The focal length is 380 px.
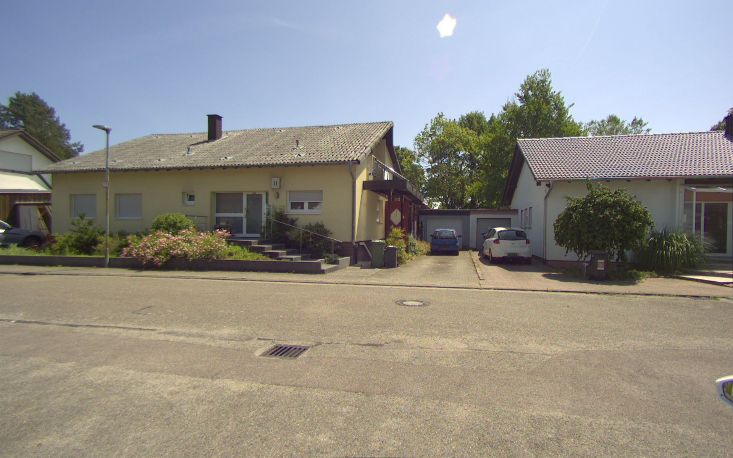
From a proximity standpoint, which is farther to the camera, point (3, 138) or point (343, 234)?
point (3, 138)

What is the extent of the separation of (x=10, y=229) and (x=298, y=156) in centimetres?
1426

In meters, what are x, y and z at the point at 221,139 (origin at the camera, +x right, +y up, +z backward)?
(-8.31, 5.01, -21.11)

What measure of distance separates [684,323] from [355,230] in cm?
1136

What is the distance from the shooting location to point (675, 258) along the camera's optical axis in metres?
13.4

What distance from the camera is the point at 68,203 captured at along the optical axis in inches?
757

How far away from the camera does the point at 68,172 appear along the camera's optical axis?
1912 centimetres

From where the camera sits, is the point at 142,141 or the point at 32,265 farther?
the point at 142,141

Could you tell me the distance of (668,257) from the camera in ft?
43.5

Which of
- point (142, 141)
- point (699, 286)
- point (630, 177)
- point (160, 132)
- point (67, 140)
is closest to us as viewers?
point (699, 286)

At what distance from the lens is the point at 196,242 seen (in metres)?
13.1

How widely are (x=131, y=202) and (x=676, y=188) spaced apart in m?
24.0

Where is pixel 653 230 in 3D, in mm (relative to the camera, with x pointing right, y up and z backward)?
(10686, 50, -14114)

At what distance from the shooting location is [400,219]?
2014 cm

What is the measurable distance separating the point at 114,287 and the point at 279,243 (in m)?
6.59

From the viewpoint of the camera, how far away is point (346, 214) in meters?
15.8

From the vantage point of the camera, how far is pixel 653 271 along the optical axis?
13.2 m

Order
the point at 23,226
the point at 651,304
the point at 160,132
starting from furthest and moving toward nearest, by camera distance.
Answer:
the point at 160,132, the point at 23,226, the point at 651,304

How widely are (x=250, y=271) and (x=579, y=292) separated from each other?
9.50 metres

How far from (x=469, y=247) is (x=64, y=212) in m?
22.7

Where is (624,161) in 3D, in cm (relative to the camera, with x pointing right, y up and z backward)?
(1087, 287, -1600)

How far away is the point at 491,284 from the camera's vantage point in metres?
10.4
